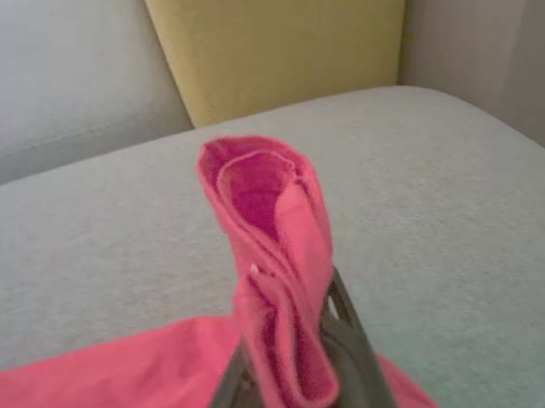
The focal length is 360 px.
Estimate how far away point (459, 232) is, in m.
0.239
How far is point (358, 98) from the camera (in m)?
0.404
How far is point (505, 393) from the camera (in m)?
0.171
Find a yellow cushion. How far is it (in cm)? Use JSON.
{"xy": [277, 20], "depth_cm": 41.2}
